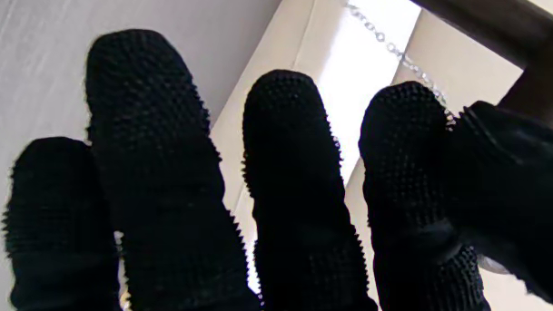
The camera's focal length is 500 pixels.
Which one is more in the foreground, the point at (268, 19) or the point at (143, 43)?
the point at (143, 43)
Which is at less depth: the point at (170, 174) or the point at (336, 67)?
the point at (170, 174)
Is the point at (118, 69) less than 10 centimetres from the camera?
yes
